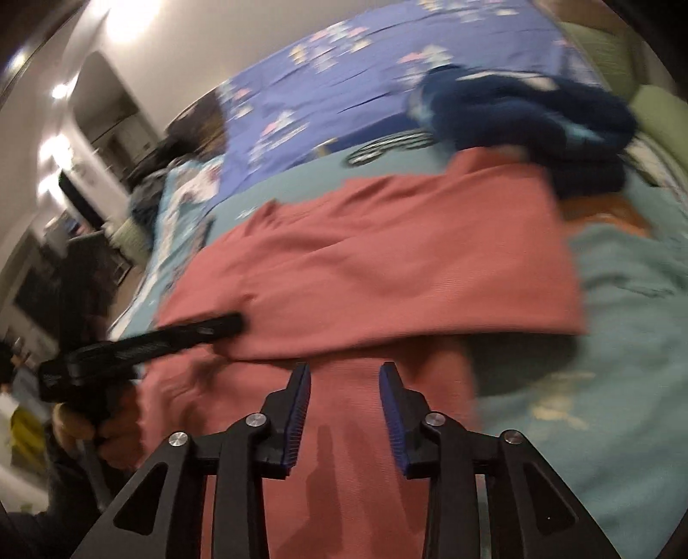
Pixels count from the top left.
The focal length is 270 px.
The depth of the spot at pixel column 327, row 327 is 155 mm.
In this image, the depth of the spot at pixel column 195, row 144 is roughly 1003 mm.
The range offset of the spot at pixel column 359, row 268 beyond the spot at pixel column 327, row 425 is 39 mm.
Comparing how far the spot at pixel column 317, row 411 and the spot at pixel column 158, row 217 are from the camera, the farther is the spot at pixel column 158, row 217.
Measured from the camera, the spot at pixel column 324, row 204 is 275 mm away.
